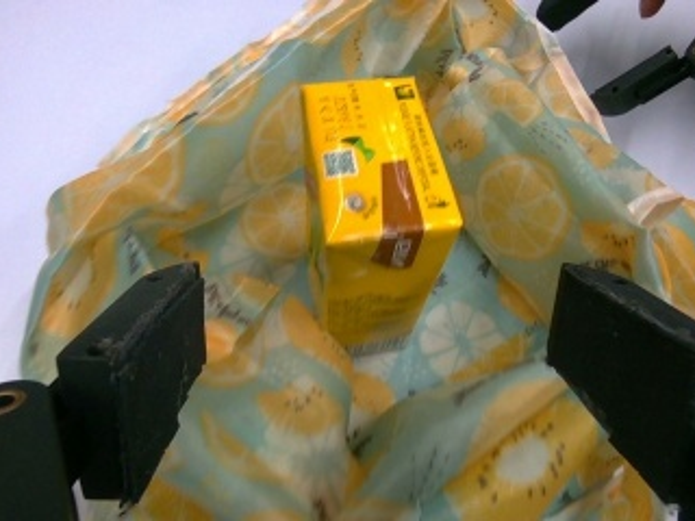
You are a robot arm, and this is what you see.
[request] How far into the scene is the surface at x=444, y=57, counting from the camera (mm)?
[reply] 241 mm
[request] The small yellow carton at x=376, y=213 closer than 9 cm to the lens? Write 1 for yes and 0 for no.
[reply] 0
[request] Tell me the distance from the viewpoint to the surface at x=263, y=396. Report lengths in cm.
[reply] 15.4 cm
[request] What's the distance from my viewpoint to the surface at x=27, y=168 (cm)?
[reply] 26.6 cm
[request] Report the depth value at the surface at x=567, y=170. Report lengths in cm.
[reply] 18.4 cm
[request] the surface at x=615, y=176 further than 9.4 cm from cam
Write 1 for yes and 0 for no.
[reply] 1
